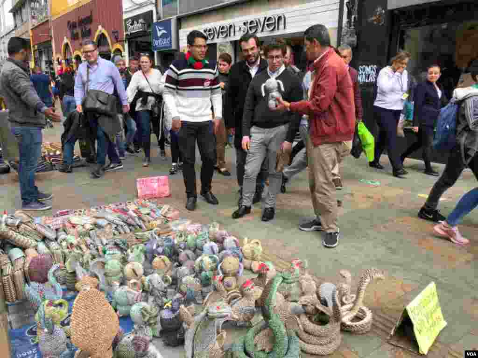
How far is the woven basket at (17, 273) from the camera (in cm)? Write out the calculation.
Opposite edges: (12, 248), (22, 298)
Real size ≈ 34.6 cm
Size in pixels = √((22 − 12)² + (298 − 248)²) = 51 px
Focal length ≈ 370 px
Distance = focal length × real size ÷ size in pixels = 370 × 34.6 ÷ 51 = 251.0 cm
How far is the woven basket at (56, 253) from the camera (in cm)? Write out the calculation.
Opposite edges: (51, 240), (61, 263)
Real size ≈ 18.9 cm
Size in pixels = √((61 − 51)² + (263 − 240)²) = 25 px
Distance = focal length × real size ÷ size in pixels = 370 × 18.9 ÷ 25 = 279.7 cm
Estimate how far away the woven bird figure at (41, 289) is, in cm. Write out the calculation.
Opposite edges: (23, 292), (60, 266)
Real size ≈ 28.8 cm
Size in pixels = √((60 − 23)² + (292 − 266)²) = 45 px
Distance = focal length × real size ÷ size in pixels = 370 × 28.8 ÷ 45 = 236.8 cm
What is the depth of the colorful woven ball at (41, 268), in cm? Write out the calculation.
Opposite edges: (40, 253), (40, 282)
Real size ≈ 20.5 cm
Size in pixels = 282 − 253 = 29 px
Distance = focal length × real size ÷ size in pixels = 370 × 20.5 ÷ 29 = 261.6 cm
